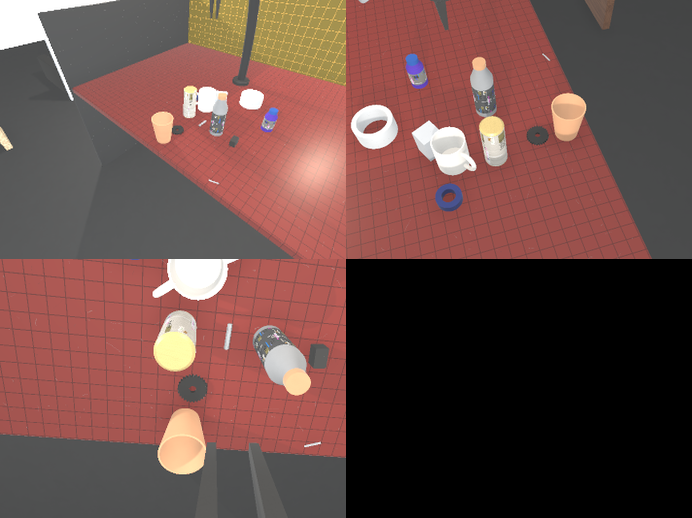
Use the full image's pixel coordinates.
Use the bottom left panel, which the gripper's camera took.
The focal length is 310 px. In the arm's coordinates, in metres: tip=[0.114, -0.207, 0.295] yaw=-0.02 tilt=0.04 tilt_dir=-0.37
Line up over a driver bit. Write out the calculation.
Driver bit: pixel (227, 336)
Spot straight below the gripper: (209, 300)
Offset right in the picture ≈ 0.031 m
Offset up in the picture ≈ -0.057 m
Picture right, in the arm's axes = (cos(yaw), sin(yaw)) = (cos(-0.02), sin(-0.02)) = (1.000, -0.020)
Picture up, in the arm's axes = (-sin(yaw), cos(yaw)) = (0.020, 1.000)
Move = offset right × picture right + offset up × picture up = 0.031 × (1.000, -0.020) + (-0.057) × (0.020, 1.000) = (0.030, -0.058) m
Target = tip + move = (0.114, -0.207) + (0.030, -0.058) = (0.144, -0.265) m
Length of the move = √(0.030² + (-0.058)²) = 0.065 m
Lined up before the move (within 0.02 m)? 0.065 ≥ 0.02, so no
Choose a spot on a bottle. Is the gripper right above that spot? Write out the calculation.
Bottle: pixel (282, 359)
Spot straight below the gripper: (209, 300)
Offset right in the picture ≈ 0.090 m
Offset up in the picture ≈ -0.051 m
Picture right, in the arm's axes = (cos(yaw), sin(yaw)) = (cos(-0.02), sin(-0.02)) = (1.000, -0.020)
Picture up, in the arm's axes = (-sin(yaw), cos(yaw)) = (0.020, 1.000)
Move = offset right × picture right + offset up × picture up = 0.090 × (1.000, -0.020) + (-0.051) × (0.020, 1.000) = (0.089, -0.053) m
Target = tip + move = (0.114, -0.207) + (0.089, -0.053) = (0.203, -0.260) m
Length of the move = √(0.089² + (-0.053)²) = 0.104 m
Lined up (within 0.02 m)? 0.104 ≥ 0.02, so no
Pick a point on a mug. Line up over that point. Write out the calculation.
Mug: pixel (195, 269)
Spot straight below the gripper: (209, 300)
Offset right in the picture ≈ -0.021 m
Offset up in the picture ≈ 0.048 m
Picture right, in the arm's axes = (cos(yaw), sin(yaw)) = (cos(-0.02), sin(-0.02)) = (1.000, -0.020)
Picture up, in the arm's axes = (-sin(yaw), cos(yaw)) = (0.020, 1.000)
Move = offset right × picture right + offset up × picture up = -0.021 × (1.000, -0.020) + 0.048 × (0.020, 1.000) = (-0.020, 0.048) m
Target = tip + move = (0.114, -0.207) + (-0.020, 0.048) = (0.094, -0.159) m
Length of the move = √((-0.020)² + 0.048²) = 0.052 m
Lined up before the move (within 0.02 m)? 0.052 ≥ 0.02, so no
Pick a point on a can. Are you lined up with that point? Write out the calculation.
Can: pixel (176, 341)
Spot straight below the gripper: (209, 300)
Offset right in the picture ≈ -0.044 m
Offset up in the picture ≈ -0.028 m
Picture right, in the arm's axes = (cos(yaw), sin(yaw)) = (cos(-0.02), sin(-0.02)) = (1.000, -0.020)
Picture up, in the arm's axes = (-sin(yaw), cos(yaw)) = (0.020, 1.000)
Move = offset right × picture right + offset up × picture up = -0.044 × (1.000, -0.020) + (-0.028) × (0.020, 1.000) = (-0.045, -0.027) m
Target = tip + move = (0.114, -0.207) + (-0.045, -0.027) = (0.069, -0.234) m
Length of the move = √((-0.045)² + (-0.027)²) = 0.052 m
Lined up (within 0.02 m)? 0.052 ≥ 0.02, so no
